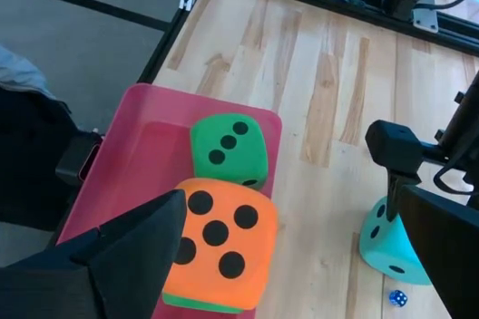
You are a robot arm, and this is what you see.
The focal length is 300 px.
The distance between the camera and the orange-red die at (220, 245) comes out to 19.4 centimetres.
The range from the camera to the green die at (229, 150) is 31.0 centimetres.
The off-center distance of the orange-red die at (220, 245) from the gripper centerline is 4.4 centimetres to the left.
Compared with the jaws, the green die at (229, 150) is off to the left.
The tool-frame vertical offset from the gripper line to the orange-red die at (220, 245) comes out to 6.8 centimetres down.
